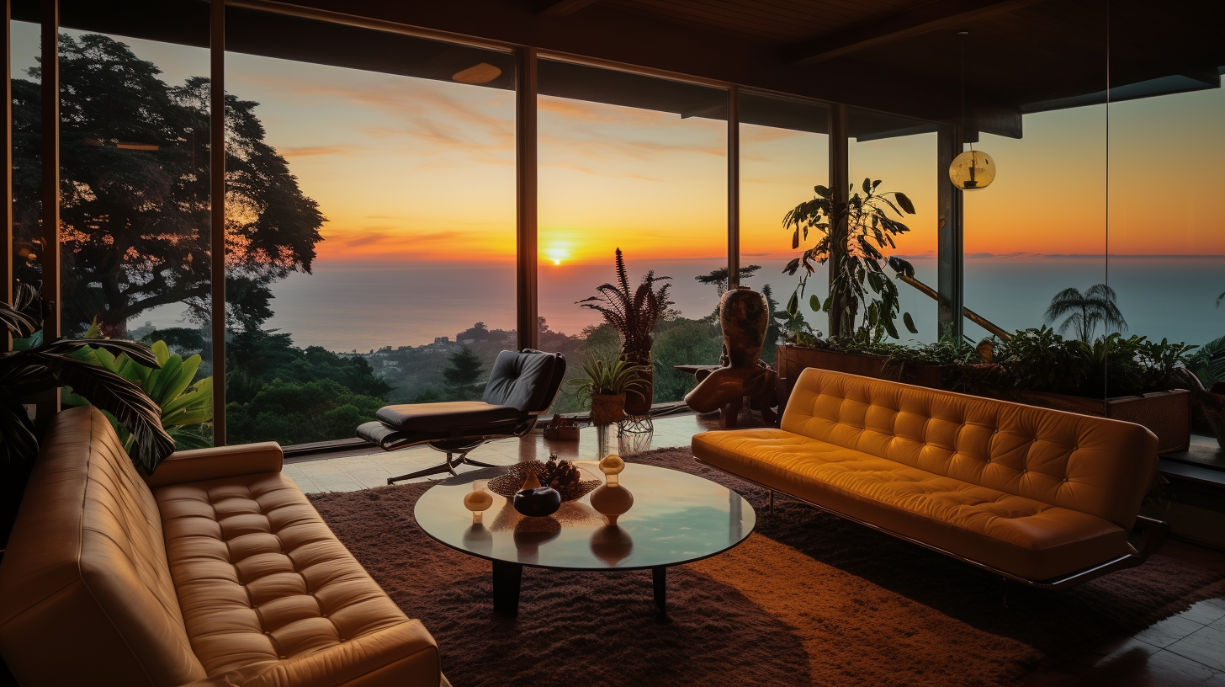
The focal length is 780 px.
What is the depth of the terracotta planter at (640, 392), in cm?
638.7
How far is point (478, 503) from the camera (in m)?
2.945
